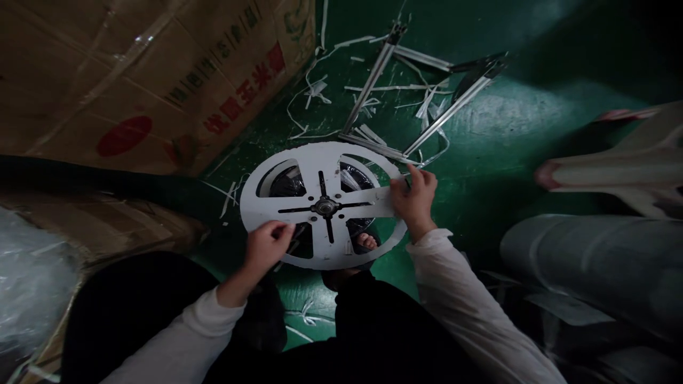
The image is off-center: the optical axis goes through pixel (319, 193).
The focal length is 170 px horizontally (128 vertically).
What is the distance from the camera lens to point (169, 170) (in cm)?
38.0

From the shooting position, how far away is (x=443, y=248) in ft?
0.884

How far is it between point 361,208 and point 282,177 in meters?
0.222

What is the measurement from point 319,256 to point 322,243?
40mm

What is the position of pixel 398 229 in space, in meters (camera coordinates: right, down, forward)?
(0.175, 0.106, 0.371)

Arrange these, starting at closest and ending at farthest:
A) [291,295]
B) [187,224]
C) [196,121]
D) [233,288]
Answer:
1. [233,288]
2. [196,121]
3. [187,224]
4. [291,295]

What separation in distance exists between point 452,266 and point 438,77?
697 millimetres

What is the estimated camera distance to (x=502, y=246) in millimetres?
578

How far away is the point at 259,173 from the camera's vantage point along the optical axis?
1.195 feet

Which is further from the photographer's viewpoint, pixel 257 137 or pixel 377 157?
pixel 257 137

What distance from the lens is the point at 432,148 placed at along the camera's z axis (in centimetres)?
53.7

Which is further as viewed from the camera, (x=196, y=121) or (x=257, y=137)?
(x=257, y=137)

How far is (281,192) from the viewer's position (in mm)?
429

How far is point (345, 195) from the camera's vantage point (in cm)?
36.5

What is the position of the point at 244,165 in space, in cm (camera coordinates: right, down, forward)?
(-24.1, -12.0, 53.5)

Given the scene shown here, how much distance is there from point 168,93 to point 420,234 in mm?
508

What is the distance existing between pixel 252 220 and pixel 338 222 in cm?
19.1

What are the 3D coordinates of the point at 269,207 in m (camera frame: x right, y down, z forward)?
(-0.111, 0.042, 0.372)

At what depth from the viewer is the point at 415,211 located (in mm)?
299

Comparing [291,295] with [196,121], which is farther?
[291,295]

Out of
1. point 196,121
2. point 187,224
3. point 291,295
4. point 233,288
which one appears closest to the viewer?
point 233,288

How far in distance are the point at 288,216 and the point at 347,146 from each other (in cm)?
24.0

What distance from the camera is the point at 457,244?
0.567 metres
